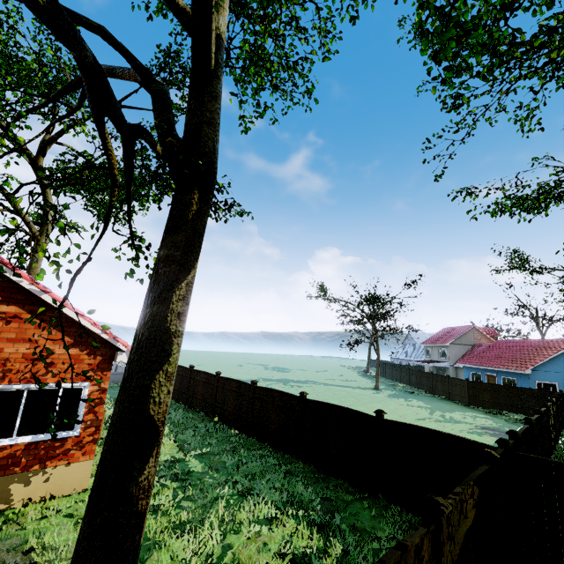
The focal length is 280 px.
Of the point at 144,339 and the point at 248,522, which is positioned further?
the point at 248,522

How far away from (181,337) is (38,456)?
629 centimetres

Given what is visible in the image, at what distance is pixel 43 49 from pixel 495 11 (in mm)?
16347

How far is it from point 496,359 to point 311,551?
111 ft

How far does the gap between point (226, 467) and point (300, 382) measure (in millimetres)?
25098

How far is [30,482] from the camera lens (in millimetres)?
7152

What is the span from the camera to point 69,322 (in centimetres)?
802

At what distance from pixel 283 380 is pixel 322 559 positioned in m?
30.2

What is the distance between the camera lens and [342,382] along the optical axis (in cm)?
3906

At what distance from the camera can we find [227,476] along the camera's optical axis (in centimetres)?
936

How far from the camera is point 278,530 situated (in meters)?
6.40

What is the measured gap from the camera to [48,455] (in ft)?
24.4

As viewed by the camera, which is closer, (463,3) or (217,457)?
(463,3)

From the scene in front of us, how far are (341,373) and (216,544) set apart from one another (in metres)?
50.2

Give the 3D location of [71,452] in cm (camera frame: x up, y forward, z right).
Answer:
(-470, 778, -580)

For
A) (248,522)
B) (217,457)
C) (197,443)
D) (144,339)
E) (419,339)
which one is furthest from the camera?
(419,339)

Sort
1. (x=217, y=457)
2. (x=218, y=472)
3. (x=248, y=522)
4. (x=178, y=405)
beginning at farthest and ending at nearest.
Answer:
(x=178, y=405), (x=217, y=457), (x=218, y=472), (x=248, y=522)

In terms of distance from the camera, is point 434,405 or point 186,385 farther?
point 434,405

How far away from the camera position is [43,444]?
7.39 meters

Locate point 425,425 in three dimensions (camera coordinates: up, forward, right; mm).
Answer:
(-9276, 18266, 9276)

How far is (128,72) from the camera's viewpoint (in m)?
7.21

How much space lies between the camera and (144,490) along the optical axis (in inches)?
170

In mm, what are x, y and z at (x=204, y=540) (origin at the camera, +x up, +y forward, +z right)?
(-5800, 6324, -1729)
